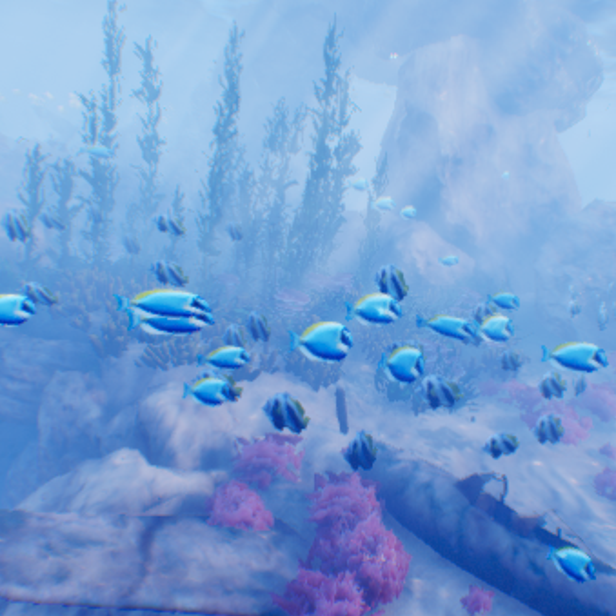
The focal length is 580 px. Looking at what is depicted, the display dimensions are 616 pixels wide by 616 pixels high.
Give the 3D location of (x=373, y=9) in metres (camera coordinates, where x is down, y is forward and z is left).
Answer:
(-13.52, 26.42, -3.10)

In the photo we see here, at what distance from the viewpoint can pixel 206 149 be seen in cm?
4212

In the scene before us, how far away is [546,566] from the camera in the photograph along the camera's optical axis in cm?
726

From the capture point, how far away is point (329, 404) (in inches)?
527

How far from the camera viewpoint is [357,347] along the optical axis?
1627cm

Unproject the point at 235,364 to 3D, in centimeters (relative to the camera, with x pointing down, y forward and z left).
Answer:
(62, 647, 76)

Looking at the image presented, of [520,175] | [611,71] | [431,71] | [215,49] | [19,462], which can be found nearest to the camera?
[19,462]

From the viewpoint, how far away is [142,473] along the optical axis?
9.56 metres

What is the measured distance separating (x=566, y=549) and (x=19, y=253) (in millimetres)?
17959

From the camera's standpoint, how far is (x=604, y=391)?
14.3 m

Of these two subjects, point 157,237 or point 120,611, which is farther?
point 157,237

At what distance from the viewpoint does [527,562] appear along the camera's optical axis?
7455mm

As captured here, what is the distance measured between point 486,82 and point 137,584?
23.1 metres

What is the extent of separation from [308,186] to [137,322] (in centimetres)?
1139

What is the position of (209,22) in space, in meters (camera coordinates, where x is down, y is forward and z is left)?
(-21.68, 45.70, 7.17)

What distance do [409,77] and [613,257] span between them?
34.0 ft

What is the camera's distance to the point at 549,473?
1169 centimetres

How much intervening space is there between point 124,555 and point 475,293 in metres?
14.9

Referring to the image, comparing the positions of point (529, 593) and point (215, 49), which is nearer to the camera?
point (529, 593)

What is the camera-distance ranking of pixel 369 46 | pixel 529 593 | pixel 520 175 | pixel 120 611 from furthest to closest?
1. pixel 369 46
2. pixel 520 175
3. pixel 120 611
4. pixel 529 593

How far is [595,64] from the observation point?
24.0 m

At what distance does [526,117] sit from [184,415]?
20.8m

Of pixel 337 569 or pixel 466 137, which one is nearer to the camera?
pixel 337 569
